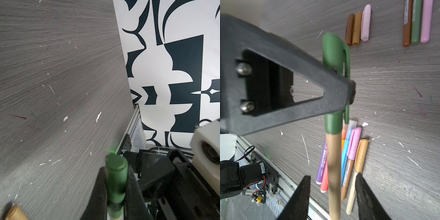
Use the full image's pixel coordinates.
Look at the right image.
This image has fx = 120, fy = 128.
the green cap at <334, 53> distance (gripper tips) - 8.5 centimetres
